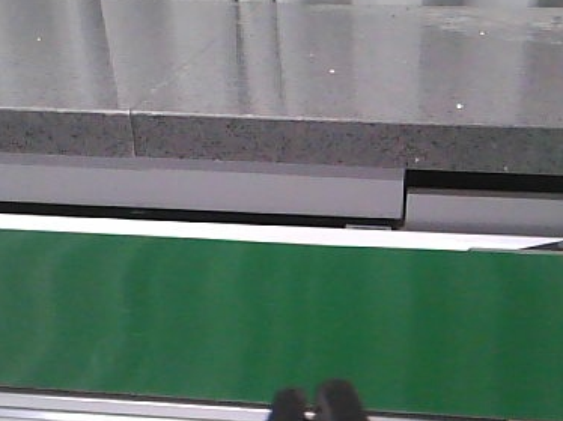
Estimate depth: point (x=48, y=115). No need to be exact. Roughly 0.62 m from the viewpoint.
Check whether point (x=161, y=308) lies at a greater depth than point (x=24, y=185). no
Range to point (x=76, y=388)? No need to be exact. I'd estimate 0.32 m.
What's the depth of point (x=160, y=269) in this frame? No need to be exact. It's about 0.41 m away.
How far away does point (x=346, y=185) sit from the point where this was shot? No need to be exact. It's about 0.62 m away.
Please tell me the depth of point (x=420, y=346) as seen from the camera. No need to be exact. It's 0.34 m away.
